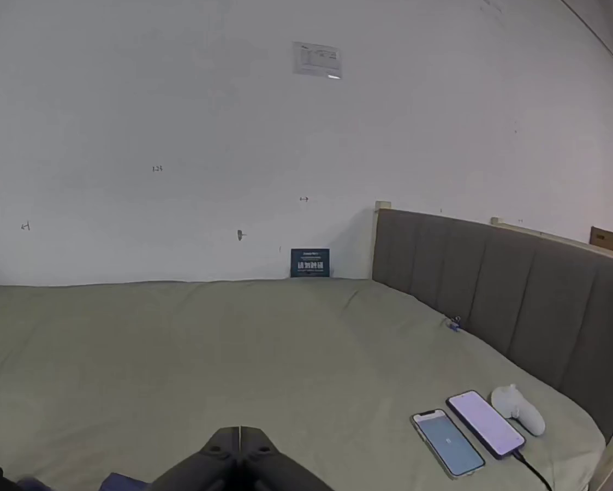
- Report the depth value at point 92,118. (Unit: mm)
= 1006
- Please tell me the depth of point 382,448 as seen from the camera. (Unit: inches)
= 15.1
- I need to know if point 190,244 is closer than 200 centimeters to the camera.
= yep
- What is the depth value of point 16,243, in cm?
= 95.5
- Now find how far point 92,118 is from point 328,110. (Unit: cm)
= 99.4
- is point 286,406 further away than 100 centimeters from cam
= nope
